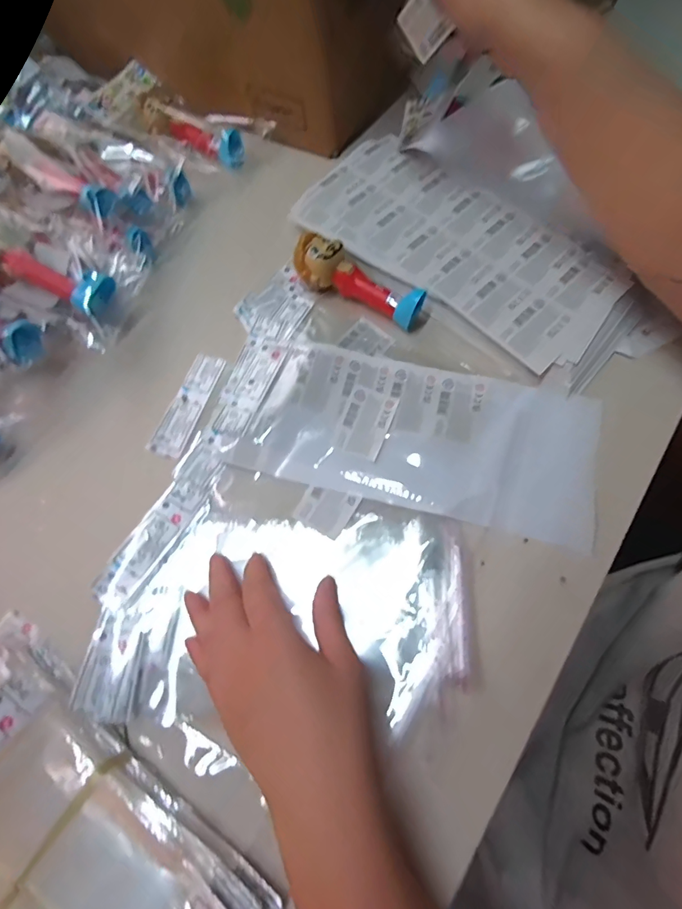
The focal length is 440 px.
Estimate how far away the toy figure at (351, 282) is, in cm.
38.4
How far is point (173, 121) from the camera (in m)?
0.456
